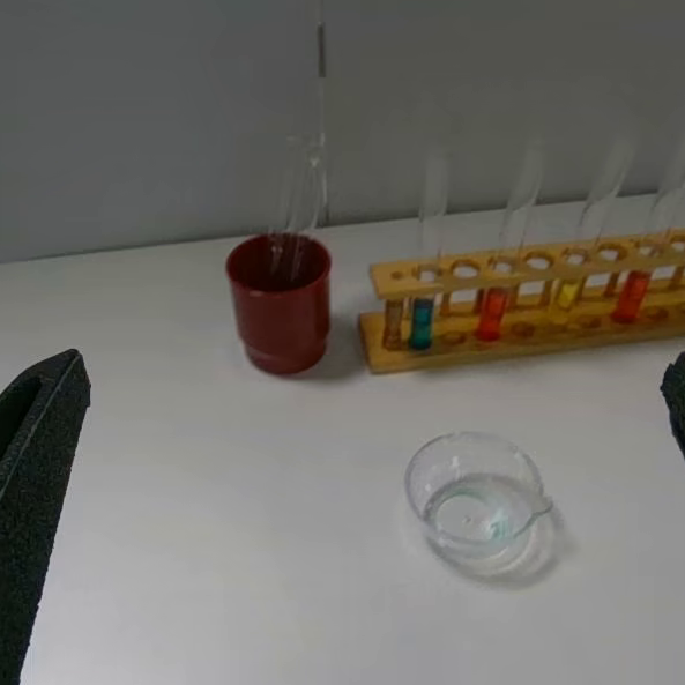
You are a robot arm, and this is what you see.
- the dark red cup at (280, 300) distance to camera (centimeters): 55.0
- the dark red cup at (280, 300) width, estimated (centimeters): 7.2
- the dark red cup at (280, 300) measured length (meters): 0.111
